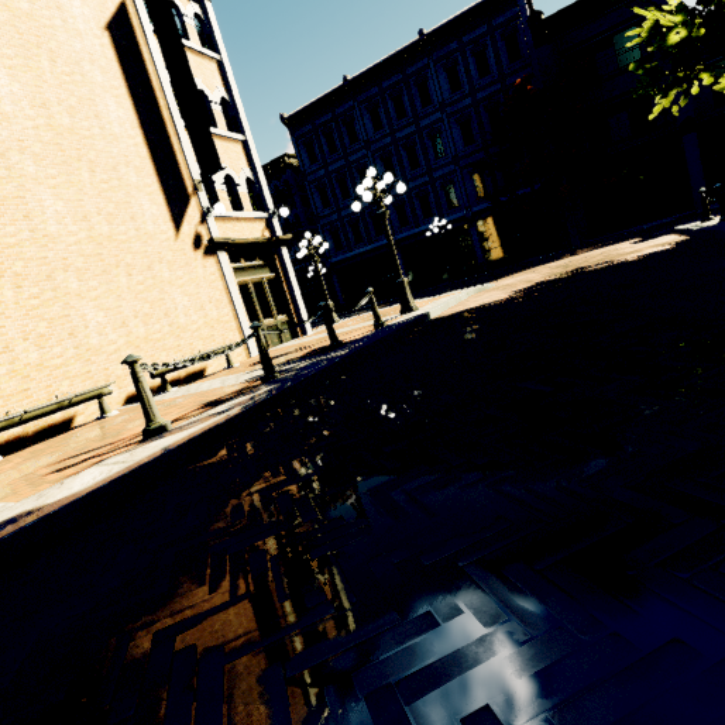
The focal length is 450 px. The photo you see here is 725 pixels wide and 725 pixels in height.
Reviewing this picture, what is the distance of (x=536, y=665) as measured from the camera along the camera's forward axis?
1064 millimetres

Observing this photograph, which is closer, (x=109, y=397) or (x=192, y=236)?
(x=109, y=397)

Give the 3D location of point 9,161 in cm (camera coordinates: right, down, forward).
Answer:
(-660, -375, 814)

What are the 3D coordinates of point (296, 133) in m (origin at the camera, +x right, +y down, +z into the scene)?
(-4.50, -15.54, 30.39)

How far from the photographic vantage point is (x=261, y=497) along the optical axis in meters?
2.54

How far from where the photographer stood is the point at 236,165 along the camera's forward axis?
1392 cm

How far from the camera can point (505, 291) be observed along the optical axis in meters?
11.2

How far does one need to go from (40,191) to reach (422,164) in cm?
2315

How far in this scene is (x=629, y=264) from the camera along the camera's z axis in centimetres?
897

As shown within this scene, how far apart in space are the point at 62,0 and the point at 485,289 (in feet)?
41.0

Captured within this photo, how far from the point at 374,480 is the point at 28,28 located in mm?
12050

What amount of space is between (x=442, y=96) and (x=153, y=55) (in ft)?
62.1

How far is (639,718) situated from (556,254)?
23816mm

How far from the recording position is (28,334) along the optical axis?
790cm

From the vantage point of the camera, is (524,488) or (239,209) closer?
(524,488)

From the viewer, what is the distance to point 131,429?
5721 mm

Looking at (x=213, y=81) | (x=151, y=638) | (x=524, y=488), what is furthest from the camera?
(x=213, y=81)

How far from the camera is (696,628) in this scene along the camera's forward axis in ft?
3.45

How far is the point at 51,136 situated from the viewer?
29.2ft

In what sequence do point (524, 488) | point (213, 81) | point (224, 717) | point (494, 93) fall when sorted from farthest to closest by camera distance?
point (494, 93)
point (213, 81)
point (524, 488)
point (224, 717)

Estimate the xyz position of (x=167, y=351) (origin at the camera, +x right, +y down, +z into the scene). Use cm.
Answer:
(-460, -25, 1039)

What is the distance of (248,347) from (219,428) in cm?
875

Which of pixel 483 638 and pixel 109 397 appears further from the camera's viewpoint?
pixel 109 397
